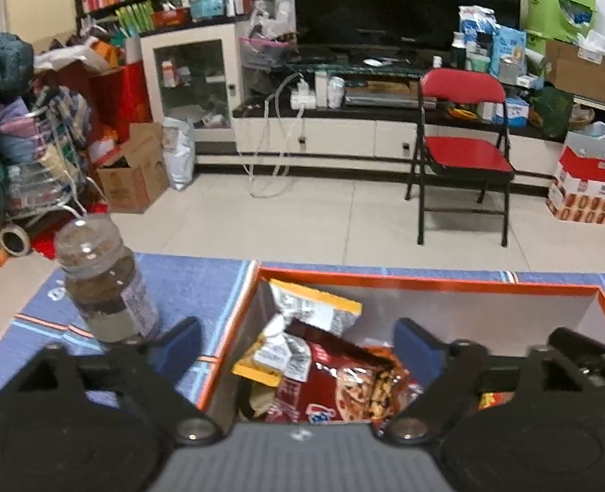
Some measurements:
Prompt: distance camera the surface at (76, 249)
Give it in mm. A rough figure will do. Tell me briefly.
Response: Maybe 276 millimetres.

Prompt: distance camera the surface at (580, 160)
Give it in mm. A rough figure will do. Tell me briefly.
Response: Maybe 1029 millimetres.

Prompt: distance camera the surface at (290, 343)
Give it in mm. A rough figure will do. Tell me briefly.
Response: Maybe 203 millimetres.

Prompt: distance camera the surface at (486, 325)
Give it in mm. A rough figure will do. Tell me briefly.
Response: Maybe 262 millimetres.

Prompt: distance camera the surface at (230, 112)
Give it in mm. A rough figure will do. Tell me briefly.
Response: Maybe 1486 millimetres.

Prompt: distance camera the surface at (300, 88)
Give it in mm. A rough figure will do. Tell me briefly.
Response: Maybe 1350 millimetres.

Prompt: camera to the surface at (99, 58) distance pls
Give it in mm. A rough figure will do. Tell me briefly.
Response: About 1205 millimetres from the camera.

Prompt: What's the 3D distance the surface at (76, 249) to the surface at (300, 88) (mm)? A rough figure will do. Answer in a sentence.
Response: I get 1258 millimetres.

